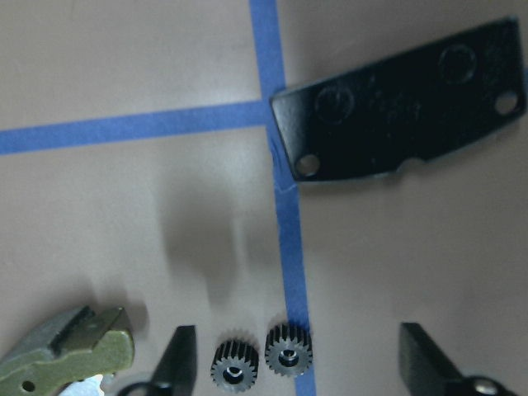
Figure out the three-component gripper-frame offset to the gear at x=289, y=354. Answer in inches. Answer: 0.1 inches to the left; 0.6 inches down; 0.6 inches forward
